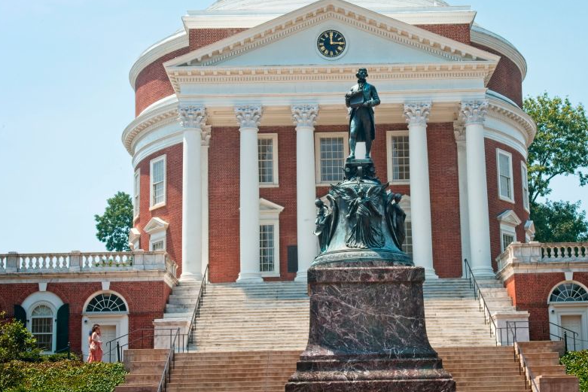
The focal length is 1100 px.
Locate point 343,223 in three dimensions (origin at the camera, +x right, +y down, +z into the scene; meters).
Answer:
(0.94, 0.51, 20.81)

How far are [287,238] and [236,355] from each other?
1666 cm

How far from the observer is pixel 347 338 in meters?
19.2

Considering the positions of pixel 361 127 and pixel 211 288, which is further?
pixel 211 288

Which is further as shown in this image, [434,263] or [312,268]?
[434,263]

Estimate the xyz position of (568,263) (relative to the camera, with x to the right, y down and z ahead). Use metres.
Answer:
(10.00, 2.47, 39.75)

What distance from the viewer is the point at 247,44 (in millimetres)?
44695

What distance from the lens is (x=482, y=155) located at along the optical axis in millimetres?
44352

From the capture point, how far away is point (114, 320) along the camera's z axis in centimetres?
4028

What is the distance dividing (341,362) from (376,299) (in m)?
1.29

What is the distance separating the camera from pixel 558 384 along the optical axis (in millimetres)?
26664

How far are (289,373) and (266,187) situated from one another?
1937 cm

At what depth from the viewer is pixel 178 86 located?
45521mm

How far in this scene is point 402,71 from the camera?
1753 inches

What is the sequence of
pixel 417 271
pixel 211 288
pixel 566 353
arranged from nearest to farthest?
pixel 417 271 < pixel 566 353 < pixel 211 288

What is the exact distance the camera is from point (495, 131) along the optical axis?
171 feet

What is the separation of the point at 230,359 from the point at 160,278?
979 cm

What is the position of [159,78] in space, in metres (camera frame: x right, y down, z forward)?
(-6.73, -5.91, 55.35)

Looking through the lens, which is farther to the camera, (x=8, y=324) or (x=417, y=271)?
(x=8, y=324)

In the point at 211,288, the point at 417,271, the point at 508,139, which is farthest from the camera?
the point at 508,139

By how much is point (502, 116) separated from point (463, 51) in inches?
354

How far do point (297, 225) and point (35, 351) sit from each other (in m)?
15.9

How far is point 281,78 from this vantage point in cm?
4482
